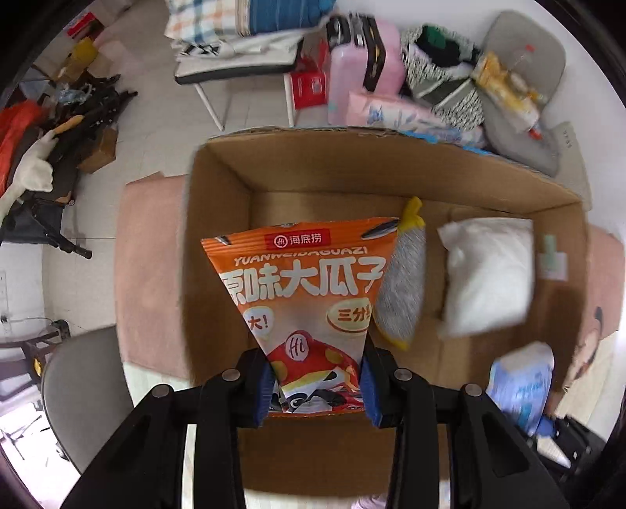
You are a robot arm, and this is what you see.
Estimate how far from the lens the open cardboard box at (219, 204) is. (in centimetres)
~14.7 centimeters
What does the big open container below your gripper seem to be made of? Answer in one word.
Cardboard
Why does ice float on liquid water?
Ice floats because water expands as it freezes, making it less dense than liquid water.
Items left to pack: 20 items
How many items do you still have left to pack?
20 items
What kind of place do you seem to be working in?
I seem to be in a cluttered indoor room with a pale tiled floor, chairs and assorted belongings.
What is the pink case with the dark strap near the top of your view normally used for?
It is normally used for carrying clothes and belongings when travelling.
